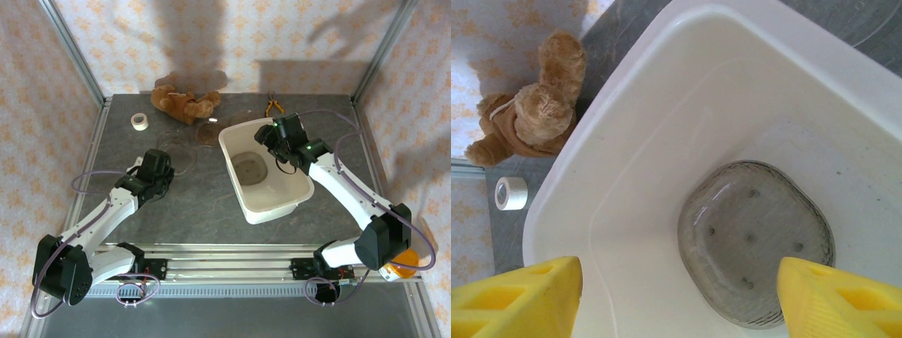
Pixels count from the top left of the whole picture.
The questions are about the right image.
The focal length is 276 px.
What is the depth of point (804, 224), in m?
0.245
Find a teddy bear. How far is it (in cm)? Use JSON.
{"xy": [536, 113], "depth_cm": 33.8}
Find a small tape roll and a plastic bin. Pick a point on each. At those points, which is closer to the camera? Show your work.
Small tape roll: pixel (511, 192), depth ≈ 53.9 cm
Plastic bin: pixel (662, 105), depth ≈ 18.5 cm
Comparison: 18.5 < 53.9
Answer: plastic bin
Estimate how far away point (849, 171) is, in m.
0.239
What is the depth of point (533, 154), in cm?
45.1
